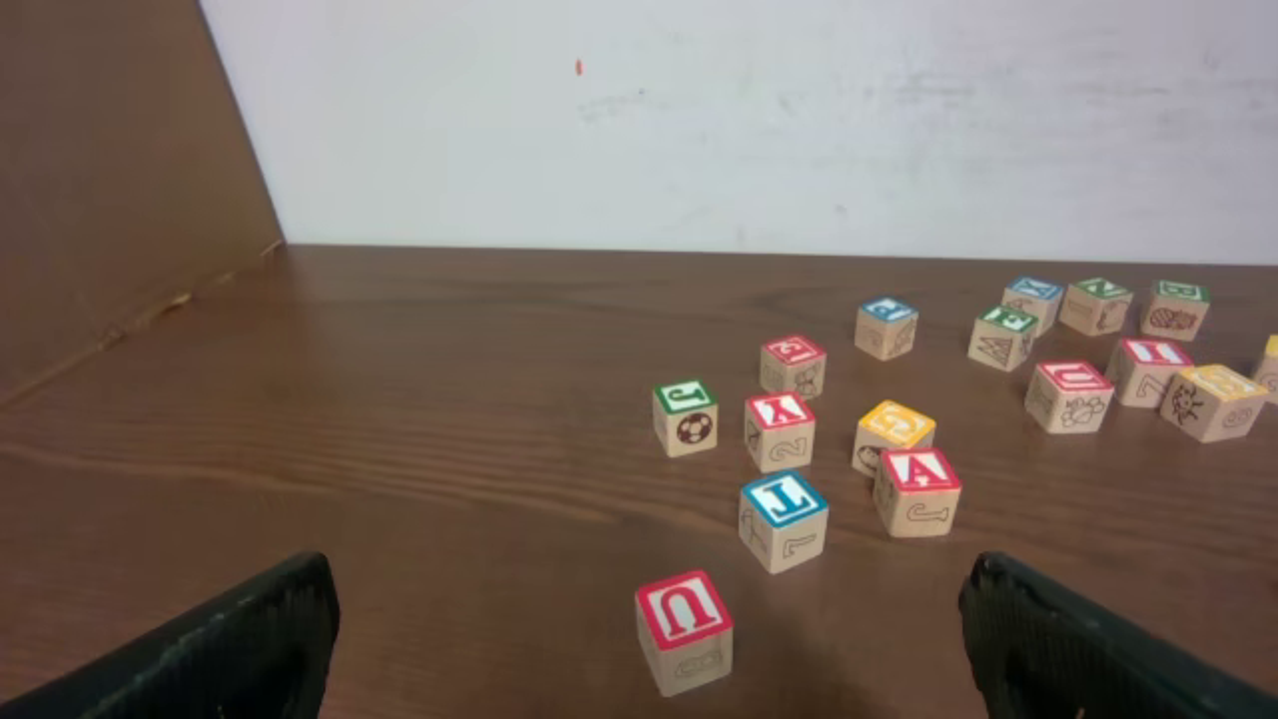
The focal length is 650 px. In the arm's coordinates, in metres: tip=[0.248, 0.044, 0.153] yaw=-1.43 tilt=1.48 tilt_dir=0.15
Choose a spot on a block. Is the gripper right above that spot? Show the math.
Block: pixel (681, 612)
Spot straight below the gripper: below the picture
Offset right in the picture ≈ 0.010 m
Offset up in the picture ≈ 0.100 m
Picture right, in the arm's axes = (cos(yaw), sin(yaw)) = (cos(-1.43), sin(-1.43)) = (0.140, -0.990)
Picture up, in the arm's axes = (-sin(yaw), cos(yaw)) = (0.990, 0.140)
Move = offset right × picture right + offset up × picture up = 0.010 × (0.140, -0.990) + 0.100 × (0.990, 0.140) = (0.100, 0.004) m
Goal = tip + move = (0.248, 0.044) + (0.100, 0.004) = (0.348, 0.048) m
Length of the move = √(0.100² + 0.004²) = 0.100 m
Lined up (within 0.02 m)? 0.100 ≥ 0.02, so no
